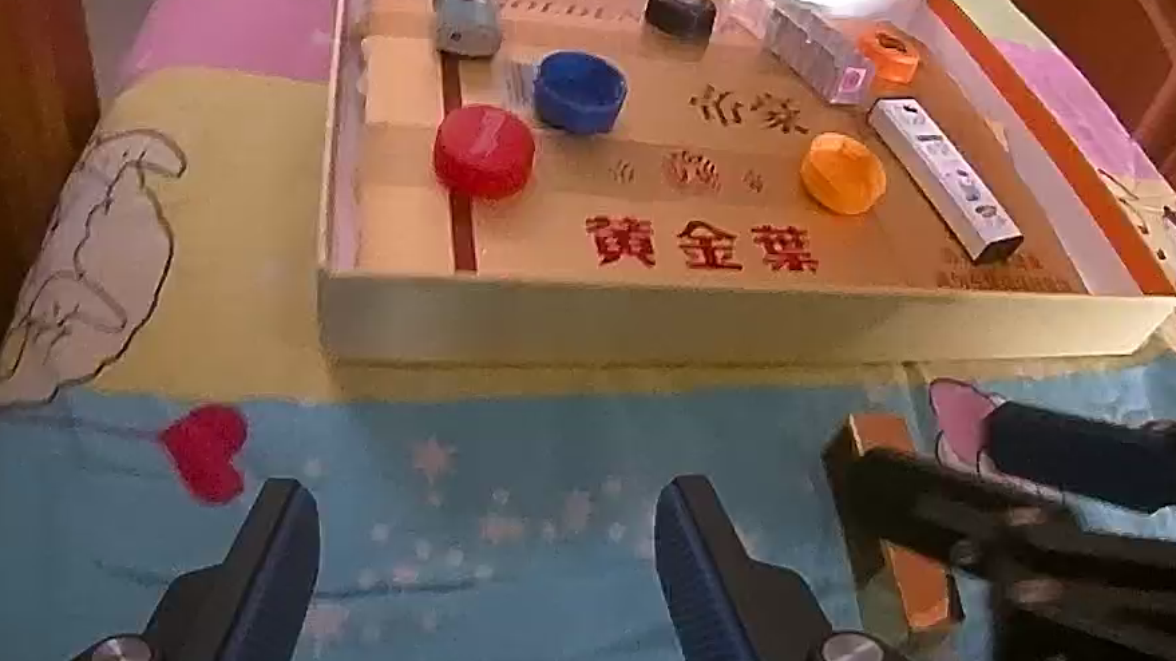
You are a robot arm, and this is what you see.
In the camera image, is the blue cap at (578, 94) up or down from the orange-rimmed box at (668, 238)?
Up

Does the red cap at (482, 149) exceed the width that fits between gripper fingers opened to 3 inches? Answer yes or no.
No

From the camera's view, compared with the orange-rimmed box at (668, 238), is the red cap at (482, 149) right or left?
Left

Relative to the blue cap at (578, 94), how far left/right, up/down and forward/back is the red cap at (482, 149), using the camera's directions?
Left by 1.2 inches; down by 0.9 inches; back by 1.0 inches

